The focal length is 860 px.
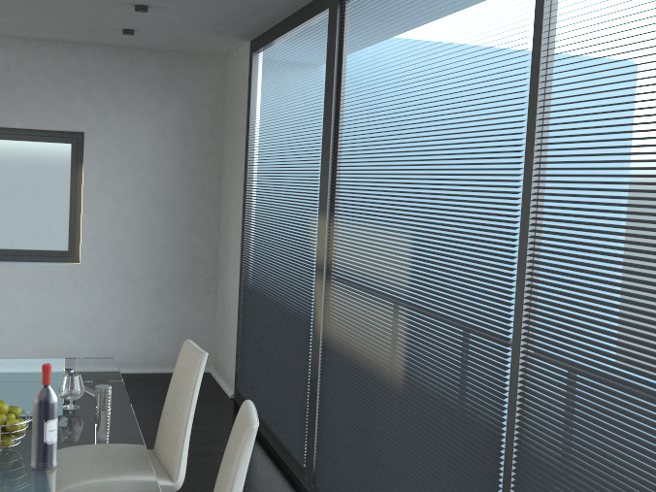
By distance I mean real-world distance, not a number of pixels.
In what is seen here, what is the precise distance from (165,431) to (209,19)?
303 cm

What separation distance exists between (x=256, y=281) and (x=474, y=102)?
10.4ft

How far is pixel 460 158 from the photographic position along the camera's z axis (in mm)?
3092

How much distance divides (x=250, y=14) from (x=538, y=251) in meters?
3.31

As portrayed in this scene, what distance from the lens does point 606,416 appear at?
2.27m

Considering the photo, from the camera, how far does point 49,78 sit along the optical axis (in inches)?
268

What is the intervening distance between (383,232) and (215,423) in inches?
102

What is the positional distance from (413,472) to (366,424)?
0.53 m

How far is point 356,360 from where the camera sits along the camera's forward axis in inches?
158

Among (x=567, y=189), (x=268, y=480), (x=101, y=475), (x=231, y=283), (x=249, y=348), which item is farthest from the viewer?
(x=231, y=283)

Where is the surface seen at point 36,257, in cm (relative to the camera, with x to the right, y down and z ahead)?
(-244, 10, 708)

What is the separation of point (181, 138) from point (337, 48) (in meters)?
2.99

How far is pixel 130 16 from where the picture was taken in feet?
18.4

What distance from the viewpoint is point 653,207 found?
6.93 ft

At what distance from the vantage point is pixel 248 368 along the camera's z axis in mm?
6104

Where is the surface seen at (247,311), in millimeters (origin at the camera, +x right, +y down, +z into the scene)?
(-580, 470, 6205)

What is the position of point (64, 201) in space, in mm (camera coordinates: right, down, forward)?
(-2213, -375, 7124)

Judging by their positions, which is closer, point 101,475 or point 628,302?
point 628,302

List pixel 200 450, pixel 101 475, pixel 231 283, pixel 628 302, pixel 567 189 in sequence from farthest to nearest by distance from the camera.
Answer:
pixel 231 283
pixel 200 450
pixel 101 475
pixel 567 189
pixel 628 302

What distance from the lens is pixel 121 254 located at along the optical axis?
23.3 ft

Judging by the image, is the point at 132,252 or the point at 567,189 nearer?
the point at 567,189

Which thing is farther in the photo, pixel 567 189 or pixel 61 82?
pixel 61 82

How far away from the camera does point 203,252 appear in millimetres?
7309
